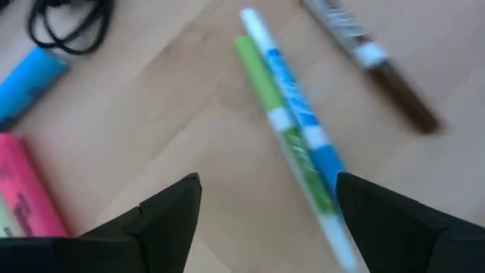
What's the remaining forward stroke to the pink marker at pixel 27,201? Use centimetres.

The pink marker at pixel 27,201 is 2 centimetres ahead.

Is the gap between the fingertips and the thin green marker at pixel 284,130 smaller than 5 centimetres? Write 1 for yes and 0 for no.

1

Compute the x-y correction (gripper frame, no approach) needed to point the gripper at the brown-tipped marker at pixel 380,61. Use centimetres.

It's 6 centimetres right and 5 centimetres up.

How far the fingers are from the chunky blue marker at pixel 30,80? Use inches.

Around 6 inches, I'd say.

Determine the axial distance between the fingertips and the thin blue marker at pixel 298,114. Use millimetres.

Something like 32 millimetres.

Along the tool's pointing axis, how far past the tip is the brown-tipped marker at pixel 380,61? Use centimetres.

That'd be 4 centimetres.

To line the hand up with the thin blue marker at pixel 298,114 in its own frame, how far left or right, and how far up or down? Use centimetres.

You'd move 2 centimetres right and 2 centimetres up.

